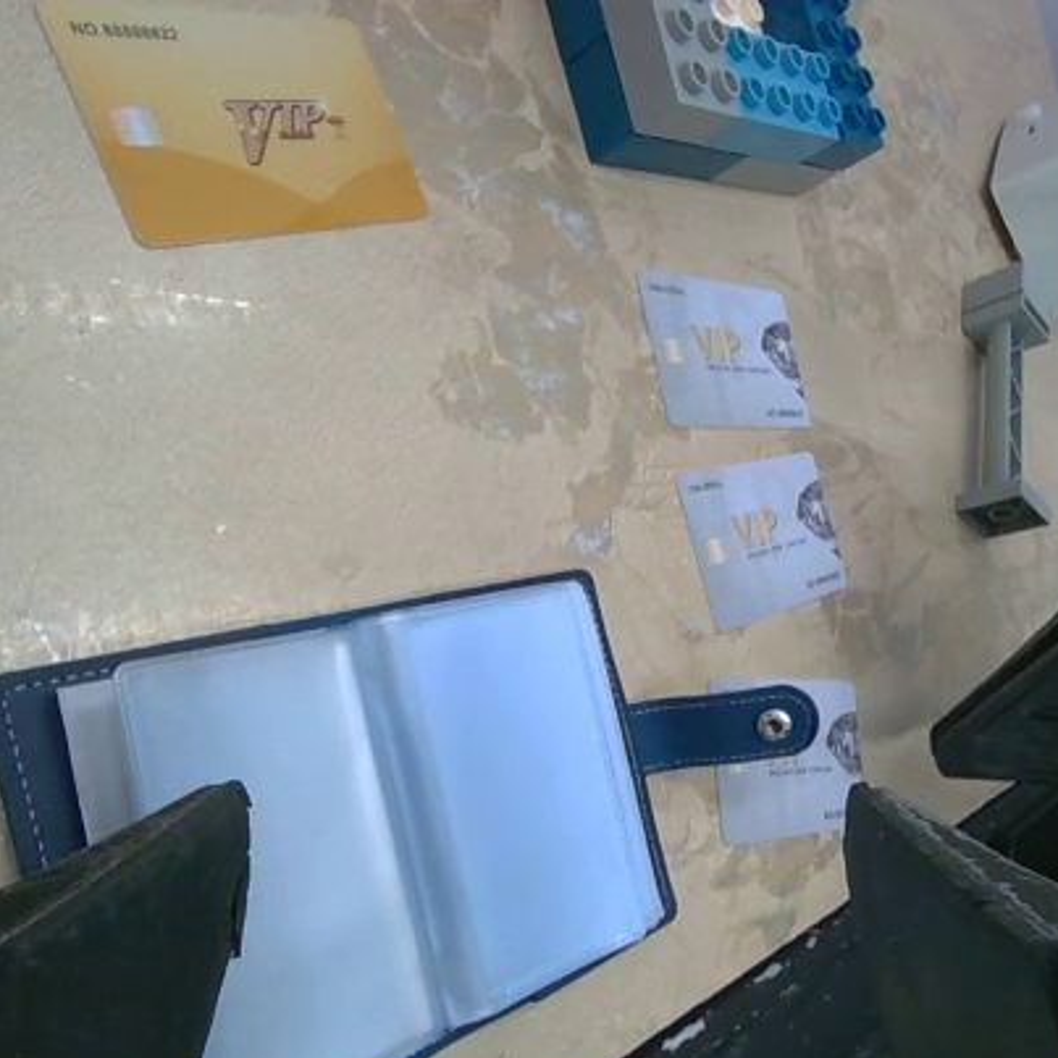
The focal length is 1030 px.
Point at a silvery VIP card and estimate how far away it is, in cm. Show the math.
Pixel: (725, 355)
Edge pixels: (709, 281), (740, 425)
Size in the image = √((740 - 709)² + (425 - 281)²) = 147 px
Actual size ≈ 5.3 cm
Distance from the camera = focal length × actual size / size in the image = 1030 × 5.3 / 147 = 37.1 cm
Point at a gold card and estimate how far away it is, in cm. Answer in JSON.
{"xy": [242, 124], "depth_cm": 23.9}
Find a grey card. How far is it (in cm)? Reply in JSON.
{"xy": [783, 799], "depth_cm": 34.5}
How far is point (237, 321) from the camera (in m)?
0.230
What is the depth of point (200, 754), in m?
0.198
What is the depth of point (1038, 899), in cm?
9.9
